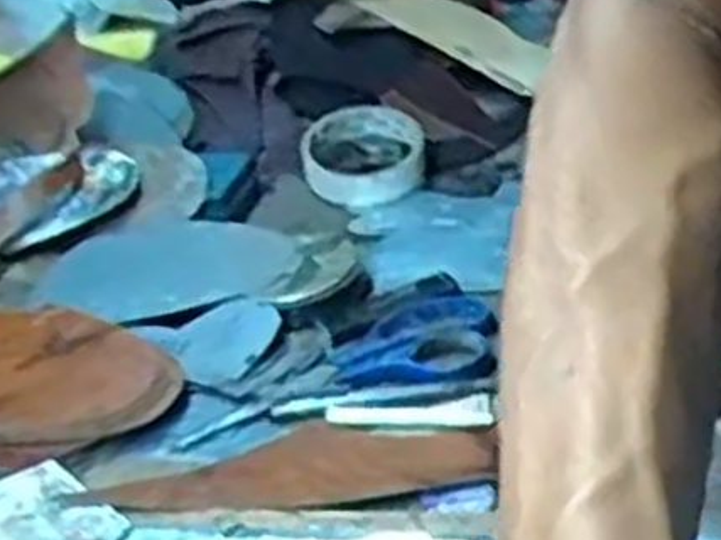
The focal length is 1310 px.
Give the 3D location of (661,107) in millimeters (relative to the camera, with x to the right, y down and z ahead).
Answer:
(85, -46, 366)

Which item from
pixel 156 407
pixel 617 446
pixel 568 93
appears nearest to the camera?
pixel 617 446

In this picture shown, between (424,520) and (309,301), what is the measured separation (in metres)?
0.212

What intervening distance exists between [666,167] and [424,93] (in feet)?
2.162

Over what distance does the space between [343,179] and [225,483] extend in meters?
0.324

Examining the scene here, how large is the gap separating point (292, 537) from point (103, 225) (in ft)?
1.236

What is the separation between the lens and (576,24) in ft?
1.284

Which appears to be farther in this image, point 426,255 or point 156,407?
point 426,255

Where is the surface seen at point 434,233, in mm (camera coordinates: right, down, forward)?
(47, -23, 835)

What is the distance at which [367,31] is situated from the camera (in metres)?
1.042

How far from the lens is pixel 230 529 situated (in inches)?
22.67

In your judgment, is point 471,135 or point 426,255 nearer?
point 426,255

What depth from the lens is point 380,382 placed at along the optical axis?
680 millimetres

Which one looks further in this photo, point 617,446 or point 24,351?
point 24,351

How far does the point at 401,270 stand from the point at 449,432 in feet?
0.557

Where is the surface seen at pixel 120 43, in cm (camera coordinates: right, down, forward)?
(-21.7, -20.5, 119.1)

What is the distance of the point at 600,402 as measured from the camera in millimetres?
330

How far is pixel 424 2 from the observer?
3.592 feet

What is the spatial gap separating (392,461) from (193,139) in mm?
445

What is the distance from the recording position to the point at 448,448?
24.18 inches

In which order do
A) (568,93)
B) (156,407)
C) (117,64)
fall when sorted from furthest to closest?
(117,64) → (156,407) → (568,93)

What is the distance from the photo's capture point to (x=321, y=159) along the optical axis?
914 millimetres

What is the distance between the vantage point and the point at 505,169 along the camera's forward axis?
915 mm
